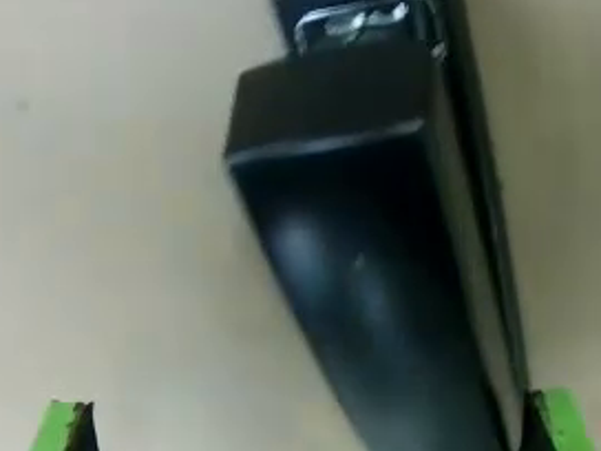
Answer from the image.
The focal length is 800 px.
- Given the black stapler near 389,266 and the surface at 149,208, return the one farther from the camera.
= surface at 149,208
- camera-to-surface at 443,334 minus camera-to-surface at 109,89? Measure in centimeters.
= -4.6
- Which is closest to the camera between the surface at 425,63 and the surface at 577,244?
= surface at 425,63
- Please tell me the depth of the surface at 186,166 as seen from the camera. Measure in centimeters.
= 16.7
